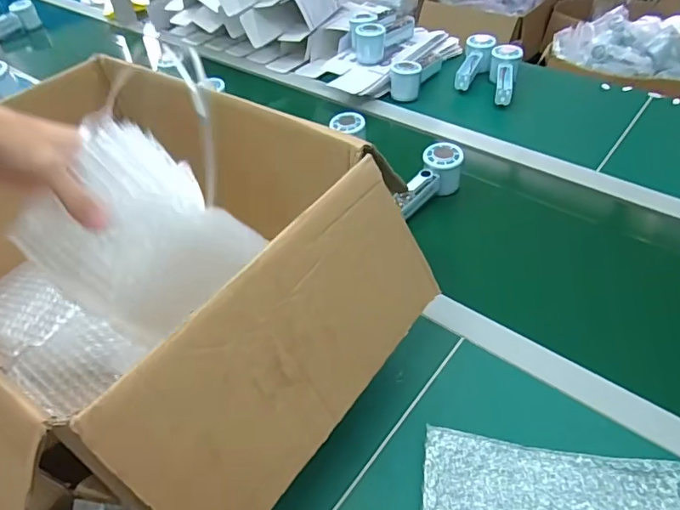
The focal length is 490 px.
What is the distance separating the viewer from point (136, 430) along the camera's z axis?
0.31 meters

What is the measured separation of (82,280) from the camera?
41.1 centimetres

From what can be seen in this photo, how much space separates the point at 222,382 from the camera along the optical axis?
350 mm

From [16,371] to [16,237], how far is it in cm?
18.9

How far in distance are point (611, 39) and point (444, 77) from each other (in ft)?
3.65

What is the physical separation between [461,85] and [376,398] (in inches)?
25.68

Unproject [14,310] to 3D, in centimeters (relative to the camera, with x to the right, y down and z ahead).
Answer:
(-35.7, 6.1, 54.2)

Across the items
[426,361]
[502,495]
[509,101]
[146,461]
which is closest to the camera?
[146,461]

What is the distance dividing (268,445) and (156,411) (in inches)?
3.84

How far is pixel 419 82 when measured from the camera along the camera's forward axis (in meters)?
0.93

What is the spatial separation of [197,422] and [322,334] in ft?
0.41

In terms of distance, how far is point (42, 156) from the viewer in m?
0.36

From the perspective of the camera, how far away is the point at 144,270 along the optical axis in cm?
41.1

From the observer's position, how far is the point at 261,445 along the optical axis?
0.37 meters

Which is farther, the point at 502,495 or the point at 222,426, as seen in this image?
the point at 502,495

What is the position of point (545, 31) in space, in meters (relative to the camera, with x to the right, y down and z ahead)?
(0.909, -0.992, 2.189)

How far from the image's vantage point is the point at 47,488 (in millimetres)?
762

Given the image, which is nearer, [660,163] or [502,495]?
[502,495]

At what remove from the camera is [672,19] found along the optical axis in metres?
1.68

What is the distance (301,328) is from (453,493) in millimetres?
205

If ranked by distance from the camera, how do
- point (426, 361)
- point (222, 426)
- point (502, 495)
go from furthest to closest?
point (426, 361)
point (502, 495)
point (222, 426)

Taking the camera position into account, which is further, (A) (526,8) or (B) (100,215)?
(A) (526,8)

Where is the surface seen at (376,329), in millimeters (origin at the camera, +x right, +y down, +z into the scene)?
(33, 69, 457)
